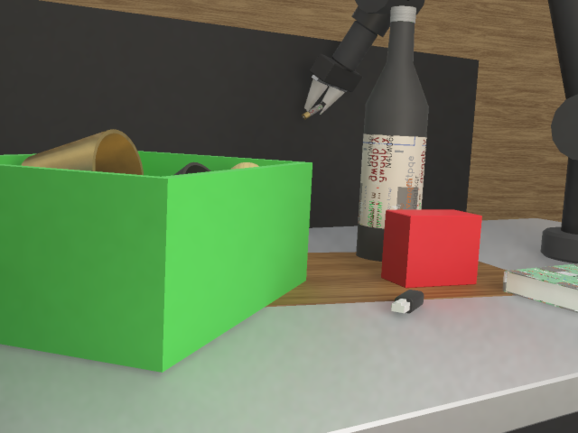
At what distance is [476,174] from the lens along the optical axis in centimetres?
439.7

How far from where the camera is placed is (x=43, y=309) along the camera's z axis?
18.07 inches

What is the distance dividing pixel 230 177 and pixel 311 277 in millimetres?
251

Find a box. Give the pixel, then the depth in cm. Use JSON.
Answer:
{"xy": [431, 248], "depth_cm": 71.0}

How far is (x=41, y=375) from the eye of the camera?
1.388 ft

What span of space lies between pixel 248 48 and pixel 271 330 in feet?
2.560

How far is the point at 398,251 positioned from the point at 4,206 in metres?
0.394

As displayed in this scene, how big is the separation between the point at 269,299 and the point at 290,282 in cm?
5.7

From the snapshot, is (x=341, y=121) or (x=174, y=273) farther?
(x=341, y=121)

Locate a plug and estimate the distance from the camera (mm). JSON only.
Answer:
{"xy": [407, 301], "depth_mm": 611}

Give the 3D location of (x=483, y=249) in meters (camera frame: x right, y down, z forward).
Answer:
(0.270, 0.046, 0.980)

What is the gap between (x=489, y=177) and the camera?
4.433 m

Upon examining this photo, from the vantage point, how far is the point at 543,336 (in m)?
0.563

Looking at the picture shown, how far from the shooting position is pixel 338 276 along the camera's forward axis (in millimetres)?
745

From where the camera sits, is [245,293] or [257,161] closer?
[245,293]

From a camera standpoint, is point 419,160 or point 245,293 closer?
point 245,293

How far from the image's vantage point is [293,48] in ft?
4.166

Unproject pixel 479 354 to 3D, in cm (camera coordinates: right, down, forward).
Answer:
(13.7, 9.9, 50.8)

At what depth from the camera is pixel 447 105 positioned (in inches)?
58.87
